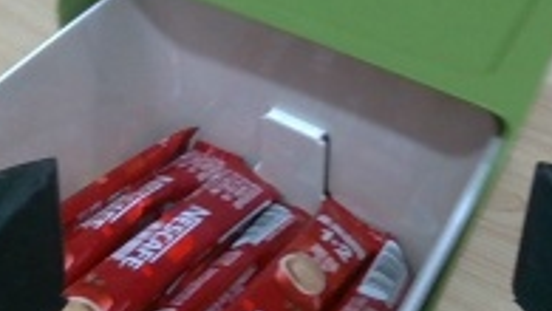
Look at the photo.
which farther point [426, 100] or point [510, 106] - point [426, 100]
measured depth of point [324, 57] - 188 mm
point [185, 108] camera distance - 251 mm
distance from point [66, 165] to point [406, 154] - 117 mm
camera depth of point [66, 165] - 215 mm
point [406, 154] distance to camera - 198 mm
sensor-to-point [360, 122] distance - 200 mm
